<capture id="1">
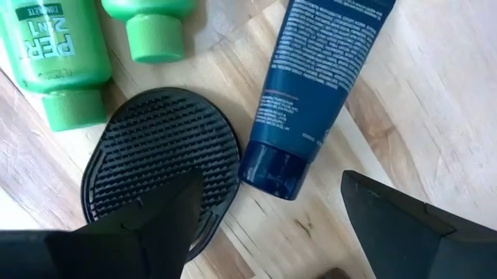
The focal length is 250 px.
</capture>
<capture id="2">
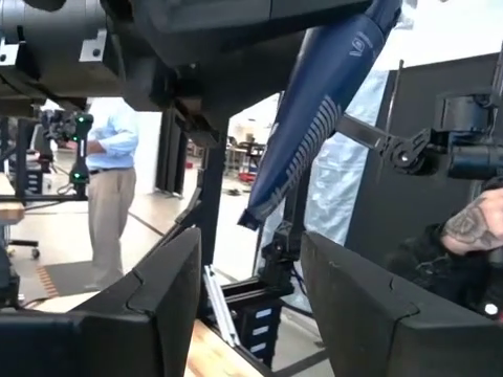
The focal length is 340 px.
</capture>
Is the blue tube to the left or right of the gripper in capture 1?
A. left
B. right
B.

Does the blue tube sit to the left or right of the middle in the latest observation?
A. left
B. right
B.

